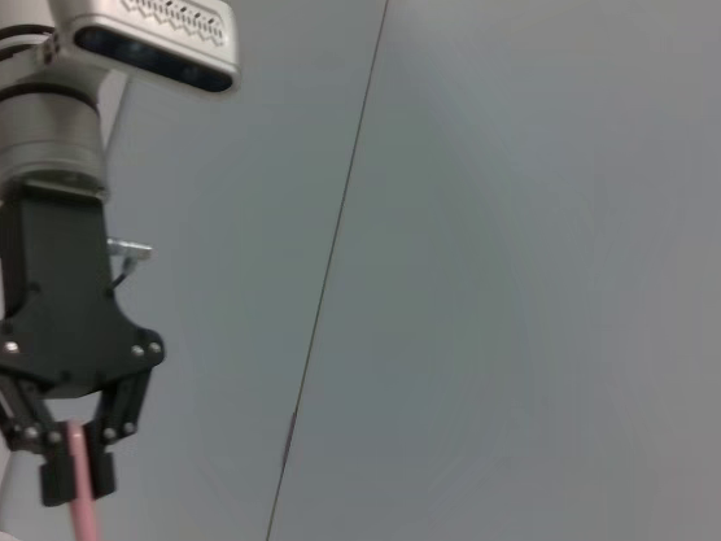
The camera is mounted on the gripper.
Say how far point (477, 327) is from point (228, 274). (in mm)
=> roughly 281 millimeters
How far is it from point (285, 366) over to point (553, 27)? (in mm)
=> Straight line: 381 millimeters.
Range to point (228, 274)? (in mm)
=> I'd say 792 millimeters.
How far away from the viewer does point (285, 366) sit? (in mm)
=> About 721 millimeters from the camera.
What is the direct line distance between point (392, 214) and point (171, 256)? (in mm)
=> 269 millimeters
